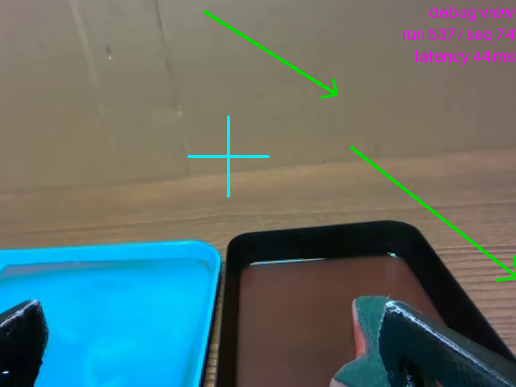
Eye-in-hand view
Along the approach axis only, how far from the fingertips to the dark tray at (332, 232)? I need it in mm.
243 mm in the pointing direction.

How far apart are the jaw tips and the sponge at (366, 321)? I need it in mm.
Approximately 235 mm.

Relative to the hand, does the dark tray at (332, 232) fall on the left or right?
Right.

